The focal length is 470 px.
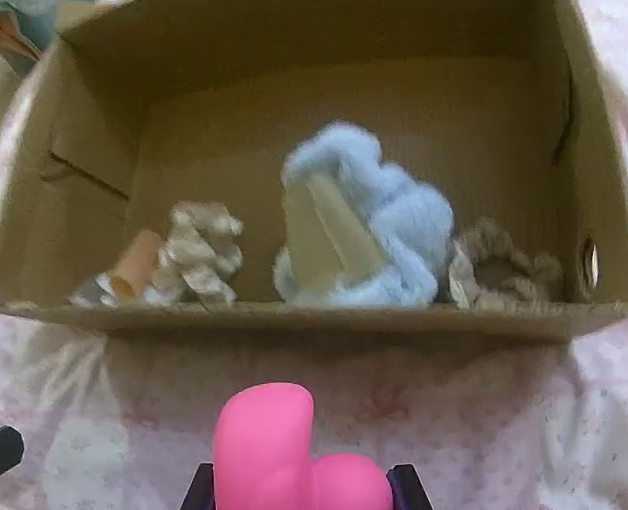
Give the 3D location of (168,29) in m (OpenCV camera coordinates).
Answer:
(-0.086, -0.144, 0.260)

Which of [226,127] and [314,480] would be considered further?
[226,127]

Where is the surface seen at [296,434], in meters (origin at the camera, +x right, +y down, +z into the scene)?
(-0.003, 0.036, 0.090)

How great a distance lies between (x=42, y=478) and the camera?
22.2 cm

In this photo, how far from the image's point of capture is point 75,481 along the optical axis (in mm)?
215

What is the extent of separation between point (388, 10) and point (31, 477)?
343 millimetres

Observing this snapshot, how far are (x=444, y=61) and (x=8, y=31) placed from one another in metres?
0.53

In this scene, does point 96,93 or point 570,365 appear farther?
point 96,93

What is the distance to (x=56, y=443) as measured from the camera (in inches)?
9.13

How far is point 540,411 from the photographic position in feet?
0.58

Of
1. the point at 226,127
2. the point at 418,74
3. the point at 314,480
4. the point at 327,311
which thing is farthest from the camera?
the point at 226,127

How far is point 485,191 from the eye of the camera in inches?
9.46

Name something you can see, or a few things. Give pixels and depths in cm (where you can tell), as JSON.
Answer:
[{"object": "brown scrunchie", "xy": [504, 273], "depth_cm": 22.1}, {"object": "light blue fluffy toy", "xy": [388, 226], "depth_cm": 17.8}, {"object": "beige scrunchie", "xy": [198, 253], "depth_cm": 24.8}, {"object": "pink rubbery toy", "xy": [289, 488], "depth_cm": 8.4}, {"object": "box", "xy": [312, 318]}]

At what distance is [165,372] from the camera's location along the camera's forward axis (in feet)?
0.80

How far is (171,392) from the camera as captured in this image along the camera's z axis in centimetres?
23.6

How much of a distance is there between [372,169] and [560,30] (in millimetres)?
112

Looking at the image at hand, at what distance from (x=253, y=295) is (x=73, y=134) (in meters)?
0.16

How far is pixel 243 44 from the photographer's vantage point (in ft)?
0.91
